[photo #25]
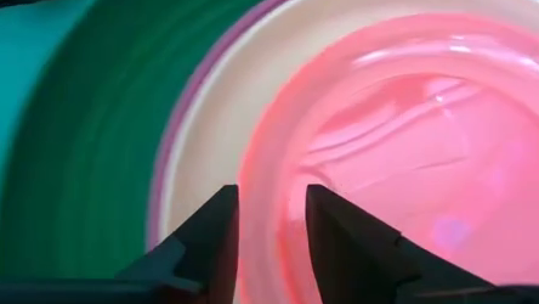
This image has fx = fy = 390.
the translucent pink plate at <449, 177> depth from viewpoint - 153mm
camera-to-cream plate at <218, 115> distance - 143mm
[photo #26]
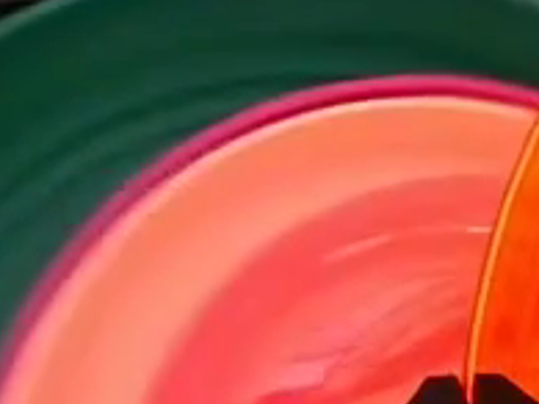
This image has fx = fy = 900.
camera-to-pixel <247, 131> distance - 197mm
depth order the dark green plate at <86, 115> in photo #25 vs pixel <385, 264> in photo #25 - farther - the dark green plate at <86, 115> in photo #25
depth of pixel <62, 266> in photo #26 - 181mm
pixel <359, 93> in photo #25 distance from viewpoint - 153mm
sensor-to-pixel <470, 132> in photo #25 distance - 155mm
